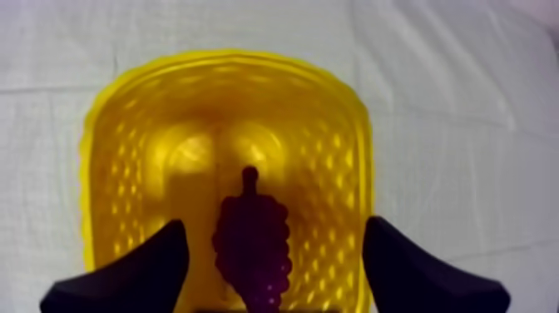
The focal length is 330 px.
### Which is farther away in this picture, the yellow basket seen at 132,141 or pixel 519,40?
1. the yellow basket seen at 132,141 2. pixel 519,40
2

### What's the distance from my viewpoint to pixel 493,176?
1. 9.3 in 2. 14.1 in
2

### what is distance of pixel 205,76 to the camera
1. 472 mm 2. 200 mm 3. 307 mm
2

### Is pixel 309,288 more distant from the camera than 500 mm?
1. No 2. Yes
1

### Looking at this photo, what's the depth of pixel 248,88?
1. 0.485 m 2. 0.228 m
2

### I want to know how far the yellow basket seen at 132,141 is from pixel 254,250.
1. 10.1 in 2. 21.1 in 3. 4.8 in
3

